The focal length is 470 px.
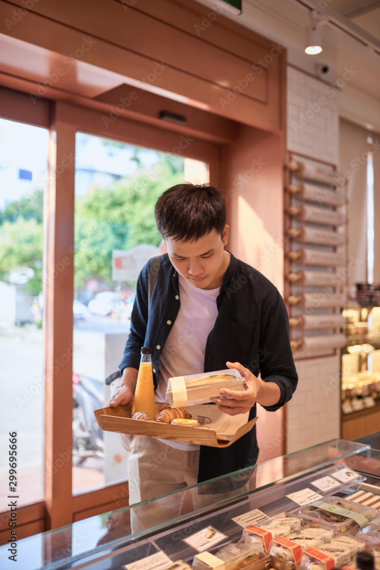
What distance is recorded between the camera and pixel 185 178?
3.47 m

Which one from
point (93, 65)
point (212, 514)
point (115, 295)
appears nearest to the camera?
point (212, 514)

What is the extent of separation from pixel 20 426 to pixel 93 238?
1.15 metres

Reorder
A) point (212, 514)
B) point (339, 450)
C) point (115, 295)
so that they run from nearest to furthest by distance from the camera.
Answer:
1. point (212, 514)
2. point (339, 450)
3. point (115, 295)

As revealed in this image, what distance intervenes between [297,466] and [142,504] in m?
0.54

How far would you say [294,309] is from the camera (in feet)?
11.2

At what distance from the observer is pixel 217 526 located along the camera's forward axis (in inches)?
45.5

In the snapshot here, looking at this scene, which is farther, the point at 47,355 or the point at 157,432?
the point at 47,355

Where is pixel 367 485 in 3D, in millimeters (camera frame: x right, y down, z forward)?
(542, 612, 1439)

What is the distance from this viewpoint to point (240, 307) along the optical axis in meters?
1.66

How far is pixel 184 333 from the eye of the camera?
67.8 inches

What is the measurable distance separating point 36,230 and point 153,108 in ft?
3.62

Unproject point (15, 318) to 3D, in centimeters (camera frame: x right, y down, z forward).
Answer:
(-95, 18, 256)

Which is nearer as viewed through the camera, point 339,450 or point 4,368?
point 339,450

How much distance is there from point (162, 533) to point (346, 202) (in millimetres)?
3218

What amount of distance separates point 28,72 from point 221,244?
1513 mm

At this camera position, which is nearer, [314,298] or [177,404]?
[177,404]

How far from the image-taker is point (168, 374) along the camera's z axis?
5.68 feet

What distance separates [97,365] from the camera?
289 centimetres

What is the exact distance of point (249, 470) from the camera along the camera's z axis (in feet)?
4.59

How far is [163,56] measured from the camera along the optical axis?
261 cm

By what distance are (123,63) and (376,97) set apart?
325cm

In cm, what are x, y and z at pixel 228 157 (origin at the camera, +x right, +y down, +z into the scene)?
(30, -100, 368)
